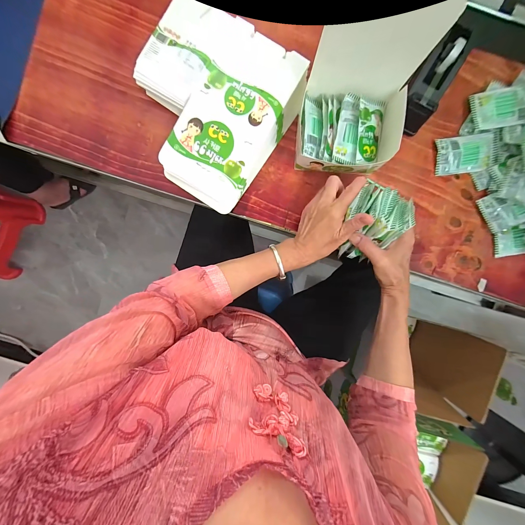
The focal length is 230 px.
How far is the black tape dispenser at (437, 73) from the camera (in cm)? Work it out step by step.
Endpoints: (464, 27), (404, 134)
Physical size ≈ 20.9 cm
Apparent size = √((464 − 404)² + (134 − 27)²) = 123 px
Distance = focal length × physical size / apparent size = 230 × 20.9 / 123 = 39.1 cm
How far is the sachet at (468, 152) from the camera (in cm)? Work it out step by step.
Endpoints: (435, 157), (495, 150)
Physical size ≈ 11.1 cm
Apparent size = √((495 − 435)² + (157 − 150)²) = 60 px
Distance = focal length × physical size / apparent size = 230 × 11.1 / 60 = 42.5 cm
